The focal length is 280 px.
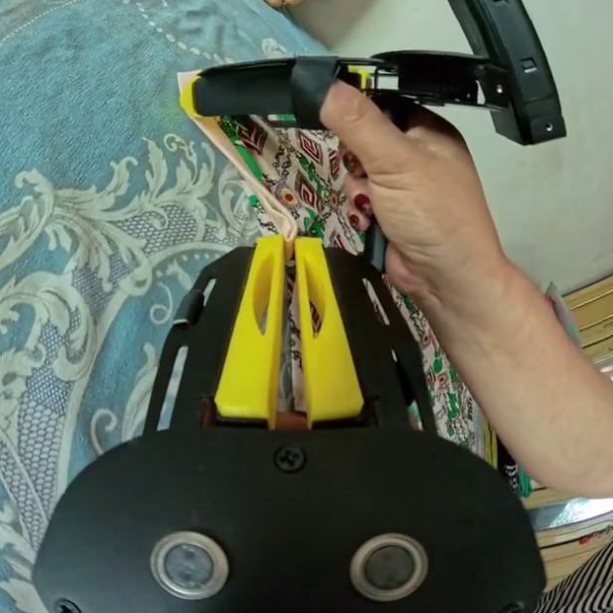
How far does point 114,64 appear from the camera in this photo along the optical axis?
0.135m

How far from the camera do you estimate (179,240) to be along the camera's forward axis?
175 mm

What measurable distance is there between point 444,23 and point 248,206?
0.890m

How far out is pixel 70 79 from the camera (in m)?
0.108

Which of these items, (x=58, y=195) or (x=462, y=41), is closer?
(x=58, y=195)

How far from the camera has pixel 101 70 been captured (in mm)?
127

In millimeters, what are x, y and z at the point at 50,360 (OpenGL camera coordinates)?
(-125, -35, -102)

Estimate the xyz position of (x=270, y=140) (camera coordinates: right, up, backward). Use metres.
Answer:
(-0.037, 0.173, -0.256)

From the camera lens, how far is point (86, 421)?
0.111 m

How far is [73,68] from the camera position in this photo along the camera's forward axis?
108 millimetres

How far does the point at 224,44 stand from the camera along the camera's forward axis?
0.248m

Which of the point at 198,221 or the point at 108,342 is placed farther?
the point at 198,221

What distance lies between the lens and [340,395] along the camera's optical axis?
71mm

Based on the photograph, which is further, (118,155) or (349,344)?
(118,155)

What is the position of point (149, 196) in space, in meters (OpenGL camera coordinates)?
(-0.108, 0.071, -0.161)

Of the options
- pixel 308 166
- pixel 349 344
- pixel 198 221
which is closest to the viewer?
pixel 349 344

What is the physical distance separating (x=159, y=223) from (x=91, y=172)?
58 millimetres

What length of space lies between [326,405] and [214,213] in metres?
0.183

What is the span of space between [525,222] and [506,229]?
106 millimetres

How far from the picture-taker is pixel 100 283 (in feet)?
0.425

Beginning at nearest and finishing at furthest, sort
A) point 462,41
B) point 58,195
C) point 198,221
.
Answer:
point 58,195 → point 198,221 → point 462,41

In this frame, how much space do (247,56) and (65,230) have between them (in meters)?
0.357

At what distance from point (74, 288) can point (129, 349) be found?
0.150ft
